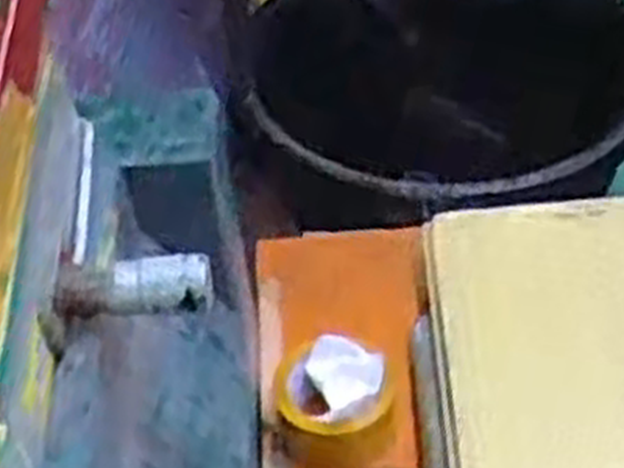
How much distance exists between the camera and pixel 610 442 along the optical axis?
0.993 m

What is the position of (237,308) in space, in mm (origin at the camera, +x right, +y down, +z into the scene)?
(-58, 60, 949)

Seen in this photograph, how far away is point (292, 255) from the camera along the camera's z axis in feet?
3.748

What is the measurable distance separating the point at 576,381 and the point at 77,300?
1.599 ft

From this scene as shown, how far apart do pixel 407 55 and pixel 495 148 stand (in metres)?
0.246

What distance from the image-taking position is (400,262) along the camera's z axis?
1.127 m

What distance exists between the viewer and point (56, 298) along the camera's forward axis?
2.321 feet

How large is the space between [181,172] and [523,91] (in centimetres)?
95.3

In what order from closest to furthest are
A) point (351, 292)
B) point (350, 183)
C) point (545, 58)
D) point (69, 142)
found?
point (69, 142), point (351, 292), point (350, 183), point (545, 58)

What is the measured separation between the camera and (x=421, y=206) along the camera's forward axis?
4.348ft

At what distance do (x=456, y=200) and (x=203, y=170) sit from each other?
498 millimetres

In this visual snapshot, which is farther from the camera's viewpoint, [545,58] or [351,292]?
[545,58]

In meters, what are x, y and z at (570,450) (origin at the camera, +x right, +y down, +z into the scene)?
(0.224, 0.186, 0.990)

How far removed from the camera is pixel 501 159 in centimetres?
187.5

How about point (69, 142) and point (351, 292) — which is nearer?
point (69, 142)

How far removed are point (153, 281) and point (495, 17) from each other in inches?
37.98

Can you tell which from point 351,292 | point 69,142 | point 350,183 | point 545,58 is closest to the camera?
point 69,142

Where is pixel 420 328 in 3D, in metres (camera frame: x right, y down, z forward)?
(0.099, 0.086, 1.058)

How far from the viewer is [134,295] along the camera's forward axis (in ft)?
2.314

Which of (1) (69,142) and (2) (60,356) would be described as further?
(1) (69,142)

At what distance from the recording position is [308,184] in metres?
1.319

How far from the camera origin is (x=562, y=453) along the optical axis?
0.990 meters

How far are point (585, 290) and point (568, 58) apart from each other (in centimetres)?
65.0
